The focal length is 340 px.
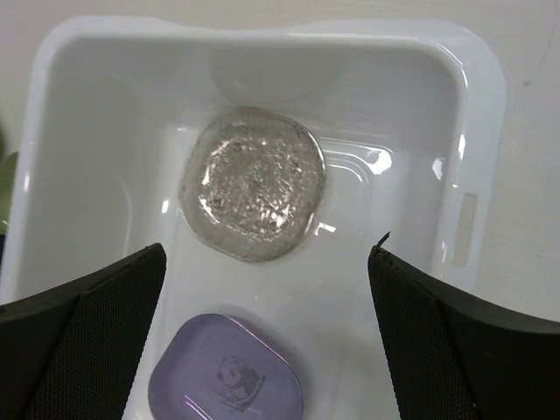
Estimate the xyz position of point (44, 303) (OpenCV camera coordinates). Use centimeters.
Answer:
(-5.8, 2.2, 8.4)

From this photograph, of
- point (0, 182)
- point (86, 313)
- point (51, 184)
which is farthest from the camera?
point (0, 182)

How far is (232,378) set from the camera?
357 millimetres

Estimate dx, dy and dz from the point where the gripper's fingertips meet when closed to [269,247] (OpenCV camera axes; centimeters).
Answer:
(-0.4, 1.6, 19.7)

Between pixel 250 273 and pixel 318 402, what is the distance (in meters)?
0.143

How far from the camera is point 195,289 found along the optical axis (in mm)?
372

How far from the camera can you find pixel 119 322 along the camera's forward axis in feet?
0.352

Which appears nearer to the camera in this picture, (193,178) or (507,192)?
(507,192)

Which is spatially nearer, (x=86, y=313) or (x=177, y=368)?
(x=86, y=313)

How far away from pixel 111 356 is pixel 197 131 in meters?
0.300

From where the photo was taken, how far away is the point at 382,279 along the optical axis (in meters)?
0.129

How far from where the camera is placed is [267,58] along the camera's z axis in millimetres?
220

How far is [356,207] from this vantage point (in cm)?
32.7

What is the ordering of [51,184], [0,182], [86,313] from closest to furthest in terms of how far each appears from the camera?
1. [86,313]
2. [51,184]
3. [0,182]

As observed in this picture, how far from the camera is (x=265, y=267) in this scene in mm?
351

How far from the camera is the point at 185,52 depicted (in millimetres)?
233

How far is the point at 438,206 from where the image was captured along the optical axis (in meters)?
0.186

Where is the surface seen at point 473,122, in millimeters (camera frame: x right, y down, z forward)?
(99, -47, 173)

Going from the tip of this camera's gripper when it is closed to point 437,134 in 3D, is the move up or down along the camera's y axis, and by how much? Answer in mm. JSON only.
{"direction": "up", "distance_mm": 66}

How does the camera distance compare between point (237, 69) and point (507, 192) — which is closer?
point (237, 69)

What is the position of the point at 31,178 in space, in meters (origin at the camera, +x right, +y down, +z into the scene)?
(-0.189, -0.028, 0.257)

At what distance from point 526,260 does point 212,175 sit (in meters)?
0.303

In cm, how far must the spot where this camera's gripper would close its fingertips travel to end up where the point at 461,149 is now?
11.5

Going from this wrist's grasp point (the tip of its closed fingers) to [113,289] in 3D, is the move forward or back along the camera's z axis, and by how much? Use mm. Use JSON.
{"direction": "back", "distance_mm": 46}

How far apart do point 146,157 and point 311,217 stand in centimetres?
18.3

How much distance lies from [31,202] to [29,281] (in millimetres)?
63
